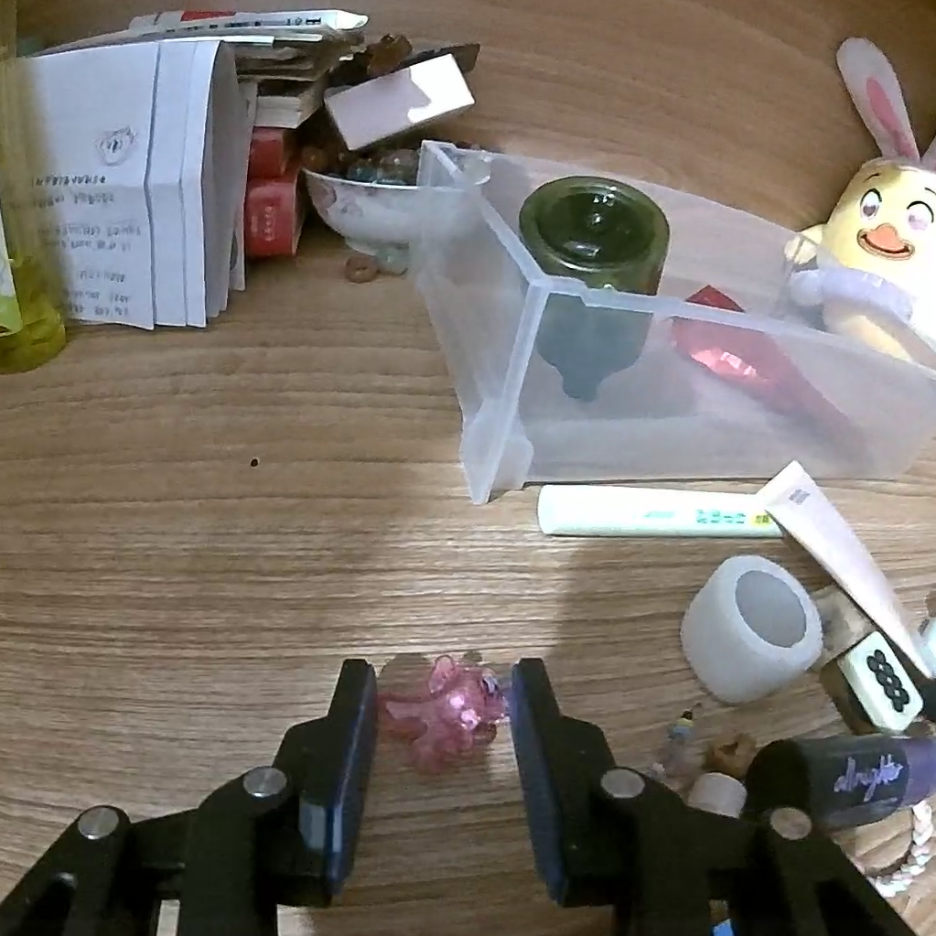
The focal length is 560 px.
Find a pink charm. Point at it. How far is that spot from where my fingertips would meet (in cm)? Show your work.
Where the fingertips would meet: at (444, 682), depth ~ 13.1 cm
Pink charm: at (463, 702), depth ~ 12.8 cm
Forward = object depth - fingertip depth = 12.8 - 13.1 = -0.3 cm
Right of the fingertips ~ 0.4 cm
Down from the fingertips ~ 0.4 cm
Distance = sqrt(forward**2 + right**2 + down**2) = sqrt((-0.3)**2 + 0.4**2 + 0.4**2) = 0.6 cm
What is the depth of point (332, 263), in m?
0.28
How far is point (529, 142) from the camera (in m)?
0.31
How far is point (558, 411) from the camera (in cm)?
15.6
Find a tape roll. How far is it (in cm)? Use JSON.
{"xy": [753, 661], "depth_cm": 12.8}
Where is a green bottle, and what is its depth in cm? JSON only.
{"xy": [11, 309], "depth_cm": 17.2}
